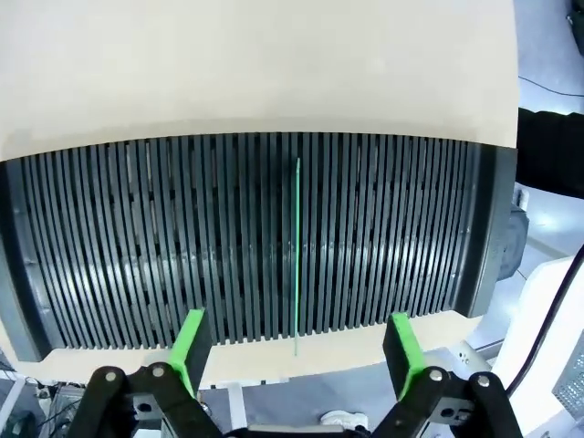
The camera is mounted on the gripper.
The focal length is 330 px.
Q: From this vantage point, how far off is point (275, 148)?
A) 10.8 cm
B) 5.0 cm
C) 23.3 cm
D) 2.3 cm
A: C
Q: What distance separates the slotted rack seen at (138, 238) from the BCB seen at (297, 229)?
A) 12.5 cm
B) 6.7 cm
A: A
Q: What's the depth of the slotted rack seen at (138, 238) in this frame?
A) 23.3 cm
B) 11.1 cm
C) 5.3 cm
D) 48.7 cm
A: A
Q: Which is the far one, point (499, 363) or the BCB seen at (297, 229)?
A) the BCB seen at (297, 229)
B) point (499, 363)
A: B
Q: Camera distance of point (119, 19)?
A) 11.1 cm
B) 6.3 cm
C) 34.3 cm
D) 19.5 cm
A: D
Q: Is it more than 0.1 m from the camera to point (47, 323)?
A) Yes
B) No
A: A
